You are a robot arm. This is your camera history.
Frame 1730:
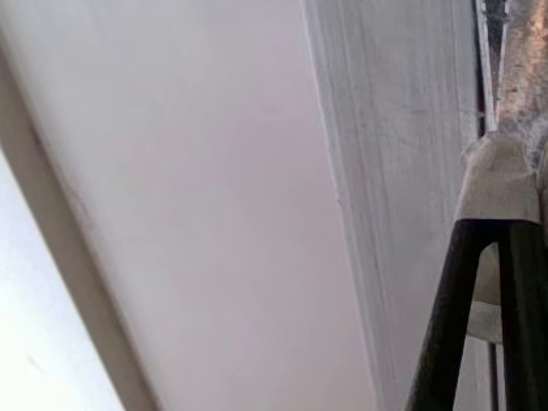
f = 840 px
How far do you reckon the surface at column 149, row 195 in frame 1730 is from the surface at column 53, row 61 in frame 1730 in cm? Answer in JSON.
{"result_cm": 14.3}
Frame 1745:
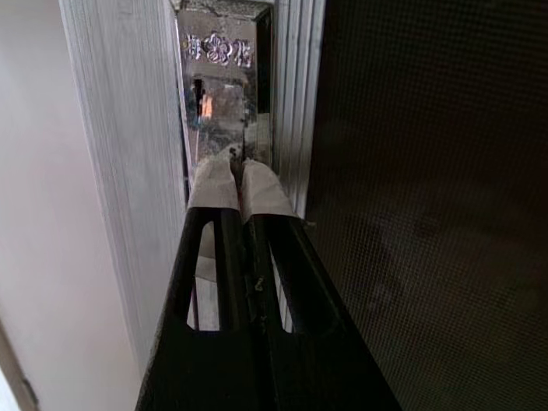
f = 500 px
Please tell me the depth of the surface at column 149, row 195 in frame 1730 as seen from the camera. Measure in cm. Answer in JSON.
{"result_cm": 81.8}
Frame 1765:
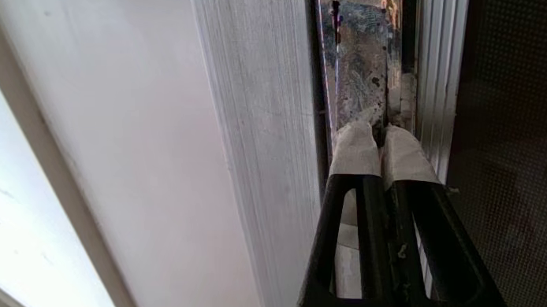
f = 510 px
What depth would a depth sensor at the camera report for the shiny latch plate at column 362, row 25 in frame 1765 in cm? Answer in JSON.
{"result_cm": 11.4}
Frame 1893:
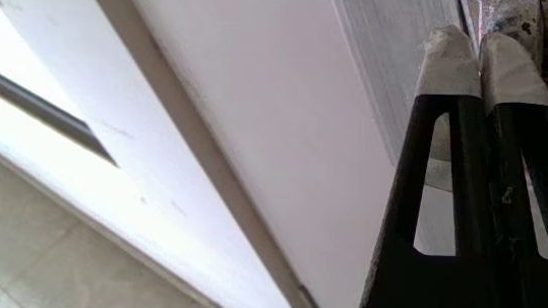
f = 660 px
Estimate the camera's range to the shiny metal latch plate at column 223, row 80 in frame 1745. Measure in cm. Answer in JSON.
{"result_cm": 12.2}
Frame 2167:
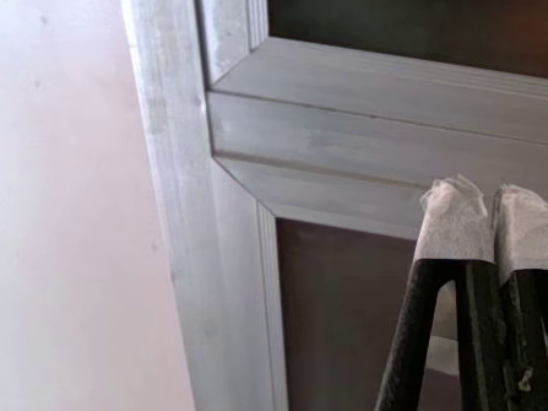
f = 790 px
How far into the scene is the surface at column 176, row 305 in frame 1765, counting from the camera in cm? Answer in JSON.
{"result_cm": 100.2}
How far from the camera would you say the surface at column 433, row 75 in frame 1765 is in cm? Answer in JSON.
{"result_cm": 11.4}
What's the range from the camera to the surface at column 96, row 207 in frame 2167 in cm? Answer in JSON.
{"result_cm": 82.9}
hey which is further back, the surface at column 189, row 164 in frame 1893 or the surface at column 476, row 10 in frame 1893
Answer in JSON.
{"result": "surface at column 189, row 164 in frame 1893"}
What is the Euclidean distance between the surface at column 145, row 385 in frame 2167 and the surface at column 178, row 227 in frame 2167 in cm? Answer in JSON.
{"result_cm": 52.0}
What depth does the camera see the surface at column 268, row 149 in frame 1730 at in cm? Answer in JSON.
{"result_cm": 63.0}
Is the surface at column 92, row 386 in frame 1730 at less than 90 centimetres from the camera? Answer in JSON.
{"result": false}
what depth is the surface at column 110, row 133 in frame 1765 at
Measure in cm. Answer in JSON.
{"result_cm": 75.5}
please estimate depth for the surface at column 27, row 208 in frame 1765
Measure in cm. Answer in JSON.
{"result_cm": 108.7}
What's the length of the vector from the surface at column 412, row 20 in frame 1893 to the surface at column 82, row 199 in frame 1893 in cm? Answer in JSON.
{"result_cm": 207.3}
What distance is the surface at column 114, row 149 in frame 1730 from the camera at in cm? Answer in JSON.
{"result_cm": 81.9}
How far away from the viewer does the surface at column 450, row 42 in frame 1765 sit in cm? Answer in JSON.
{"result_cm": 10.8}
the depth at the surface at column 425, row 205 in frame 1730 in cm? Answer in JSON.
{"result_cm": 17.5}
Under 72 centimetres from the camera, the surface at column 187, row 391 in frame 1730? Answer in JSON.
{"result": false}
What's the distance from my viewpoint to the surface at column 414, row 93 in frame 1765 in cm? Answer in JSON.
{"result_cm": 11.8}
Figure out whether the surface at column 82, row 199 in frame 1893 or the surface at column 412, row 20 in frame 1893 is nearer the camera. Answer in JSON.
{"result": "surface at column 412, row 20 in frame 1893"}
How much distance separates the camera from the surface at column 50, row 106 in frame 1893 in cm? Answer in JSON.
{"result_cm": 186.9}
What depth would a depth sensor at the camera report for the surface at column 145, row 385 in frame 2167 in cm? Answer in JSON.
{"result_cm": 99.4}
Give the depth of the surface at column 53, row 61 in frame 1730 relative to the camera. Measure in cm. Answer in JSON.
{"result_cm": 80.7}
